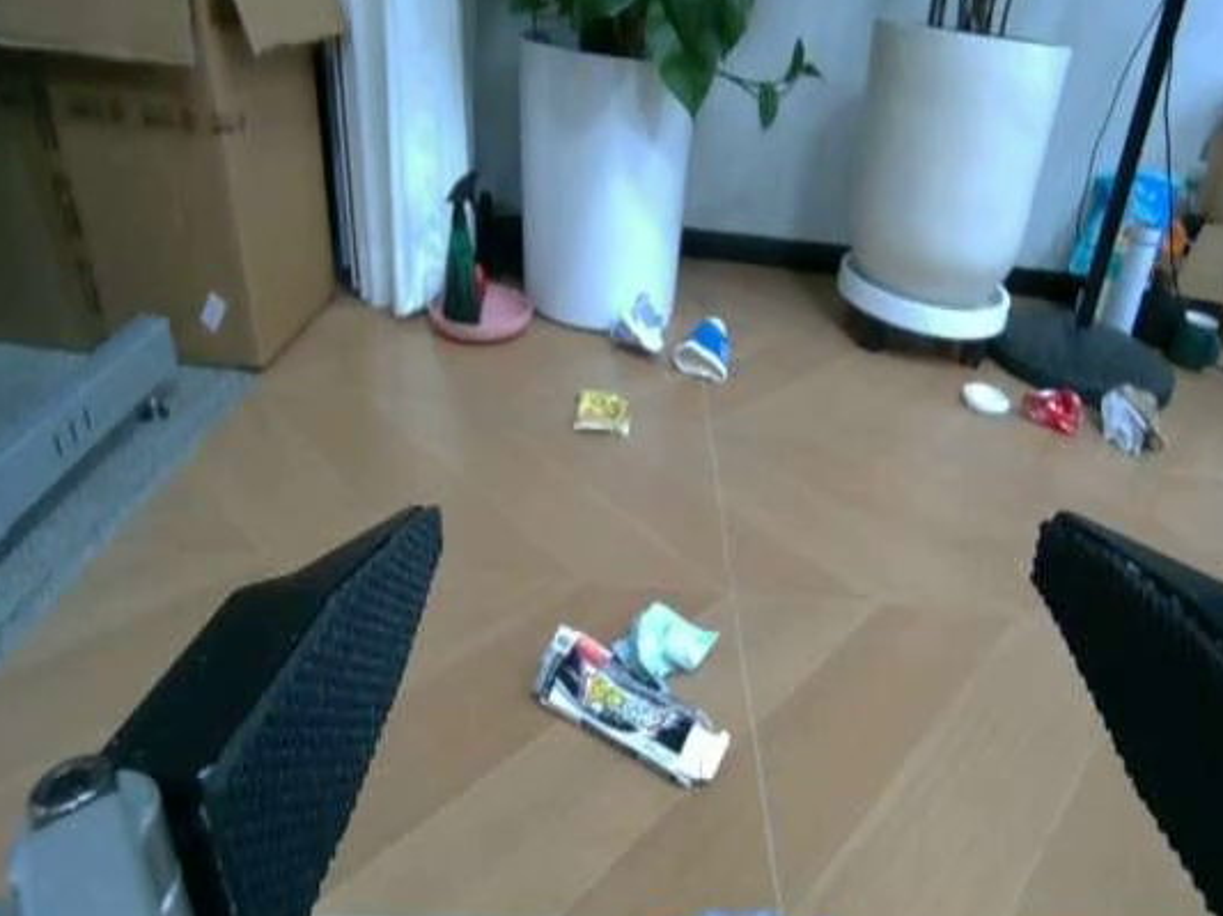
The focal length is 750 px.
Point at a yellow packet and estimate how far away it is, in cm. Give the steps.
Pixel: (604, 412)
Edge pixels: (576, 409), (630, 416)
Apparent span = √((630 − 576)² + (416 − 409)²) = 54 px
True span ≈ 9.5 cm
Depth = focal length × true span / apparent span = 750 × 9.5 / 54 = 131.9 cm
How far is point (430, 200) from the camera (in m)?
1.501
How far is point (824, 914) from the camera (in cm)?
67.3
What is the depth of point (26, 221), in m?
1.190
